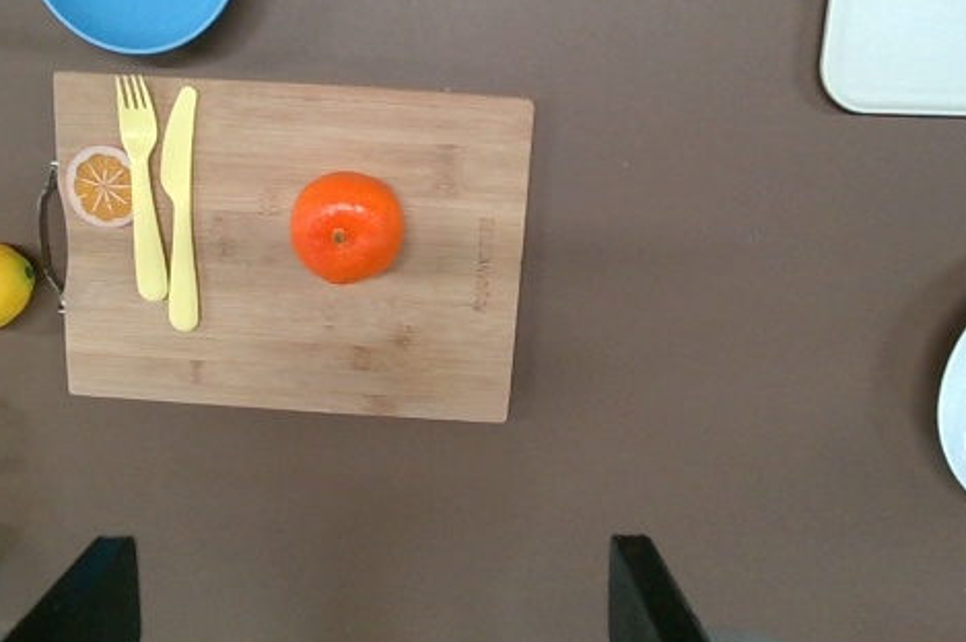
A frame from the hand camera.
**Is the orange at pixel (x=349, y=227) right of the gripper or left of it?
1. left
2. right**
1

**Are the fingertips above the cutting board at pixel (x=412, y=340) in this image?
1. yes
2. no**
2

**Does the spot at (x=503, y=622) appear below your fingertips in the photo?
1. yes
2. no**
1

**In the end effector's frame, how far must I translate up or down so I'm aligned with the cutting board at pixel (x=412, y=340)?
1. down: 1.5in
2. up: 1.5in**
1

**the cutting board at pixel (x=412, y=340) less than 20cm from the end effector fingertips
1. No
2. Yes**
1

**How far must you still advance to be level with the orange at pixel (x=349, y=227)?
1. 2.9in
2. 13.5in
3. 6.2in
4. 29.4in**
2

